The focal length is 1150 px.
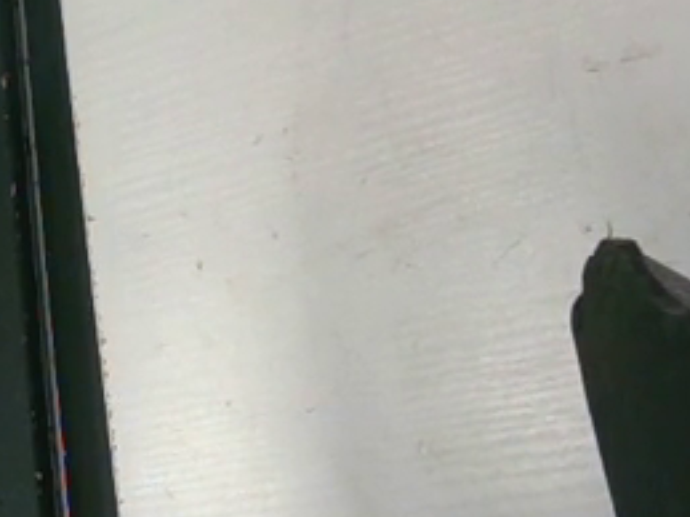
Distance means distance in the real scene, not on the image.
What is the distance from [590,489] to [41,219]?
8.42 inches

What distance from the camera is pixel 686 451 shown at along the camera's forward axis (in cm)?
11.6

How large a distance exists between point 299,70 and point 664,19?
0.126 metres

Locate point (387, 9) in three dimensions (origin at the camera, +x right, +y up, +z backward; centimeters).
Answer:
(1.5, 9.0, -40.8)

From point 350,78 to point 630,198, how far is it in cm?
10.4

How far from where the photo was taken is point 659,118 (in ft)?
1.247

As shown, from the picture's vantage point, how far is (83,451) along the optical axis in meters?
0.404

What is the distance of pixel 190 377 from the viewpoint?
400 millimetres

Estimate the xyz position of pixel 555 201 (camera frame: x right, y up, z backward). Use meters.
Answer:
(0.068, 0.020, -0.383)

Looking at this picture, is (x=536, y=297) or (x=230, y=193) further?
(x=230, y=193)

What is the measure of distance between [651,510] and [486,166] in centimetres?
27.0

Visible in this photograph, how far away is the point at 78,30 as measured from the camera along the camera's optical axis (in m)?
0.435

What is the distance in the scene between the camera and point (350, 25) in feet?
1.345

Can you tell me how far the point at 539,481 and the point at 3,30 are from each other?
0.858ft

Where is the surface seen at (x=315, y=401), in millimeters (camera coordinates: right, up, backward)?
(-10, -46, -389)

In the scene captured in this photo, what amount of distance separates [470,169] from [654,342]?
0.271m

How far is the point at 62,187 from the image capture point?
42.4cm

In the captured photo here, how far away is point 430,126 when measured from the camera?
397 mm

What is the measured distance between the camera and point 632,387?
13.2 cm
